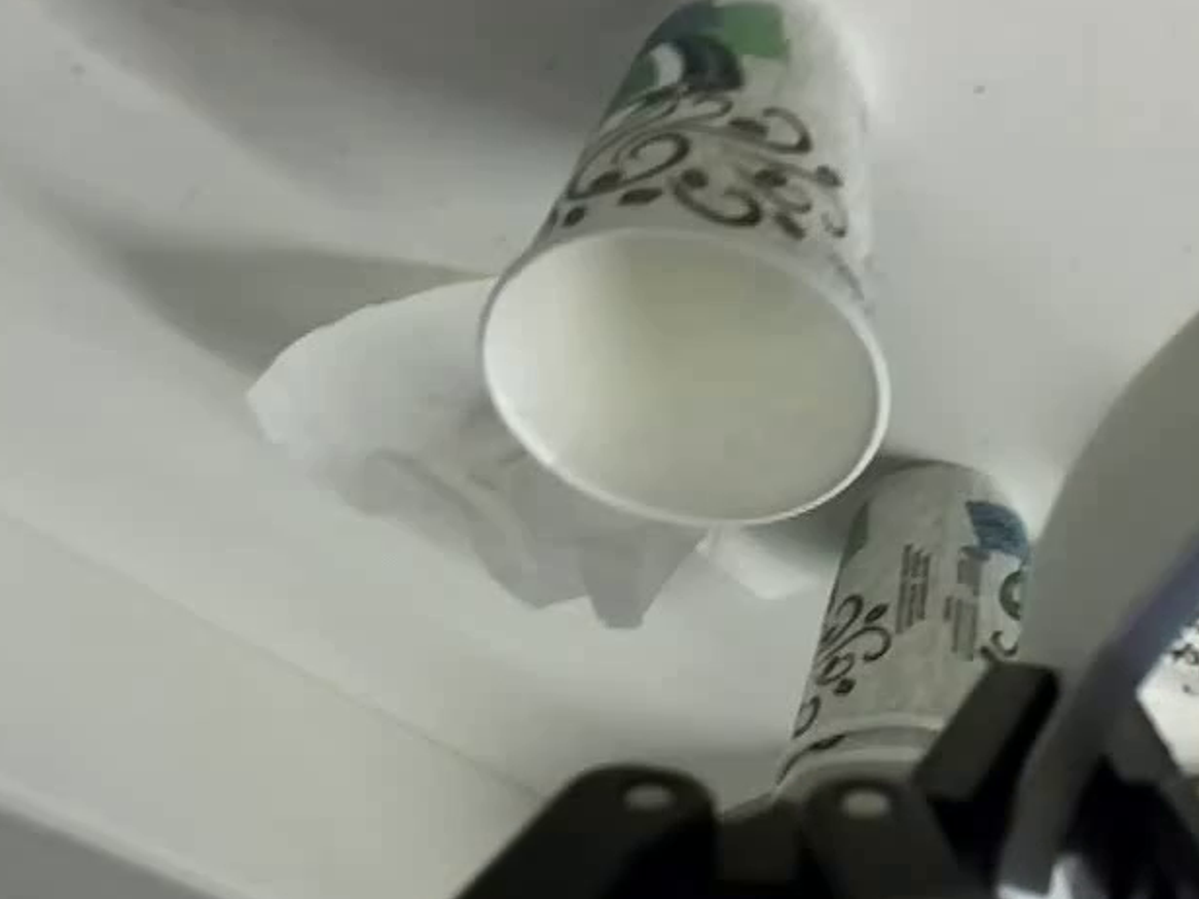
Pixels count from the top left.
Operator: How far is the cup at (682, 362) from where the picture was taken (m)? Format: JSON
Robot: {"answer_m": 0.341}
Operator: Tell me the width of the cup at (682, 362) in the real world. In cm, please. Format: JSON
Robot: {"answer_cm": 7.6}
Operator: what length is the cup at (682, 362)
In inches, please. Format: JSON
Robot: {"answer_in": 4.9}
